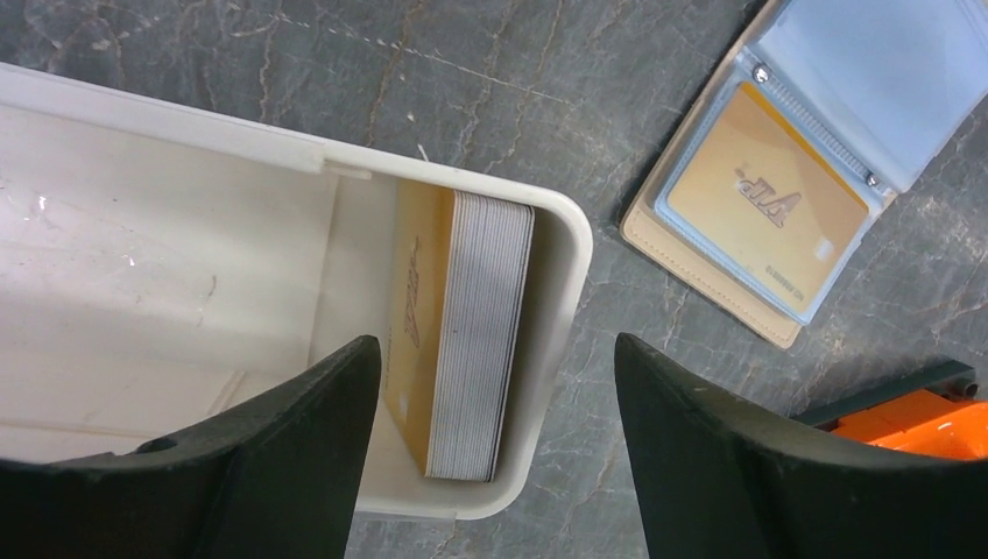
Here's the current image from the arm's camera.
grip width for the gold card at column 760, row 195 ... 2.1 inches
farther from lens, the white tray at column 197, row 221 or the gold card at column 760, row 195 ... The gold card
